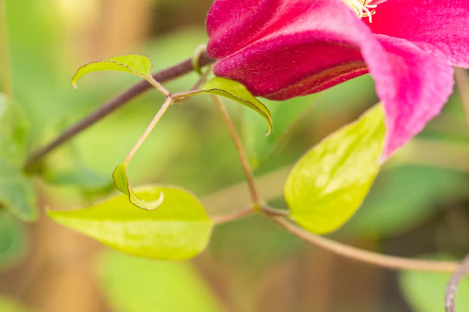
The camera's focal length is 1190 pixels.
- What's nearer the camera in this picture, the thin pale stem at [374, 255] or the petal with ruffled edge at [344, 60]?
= petal with ruffled edge
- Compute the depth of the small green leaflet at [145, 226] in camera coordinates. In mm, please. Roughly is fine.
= 170
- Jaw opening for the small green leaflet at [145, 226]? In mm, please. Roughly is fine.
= 10
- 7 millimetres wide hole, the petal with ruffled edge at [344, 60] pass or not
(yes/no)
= no
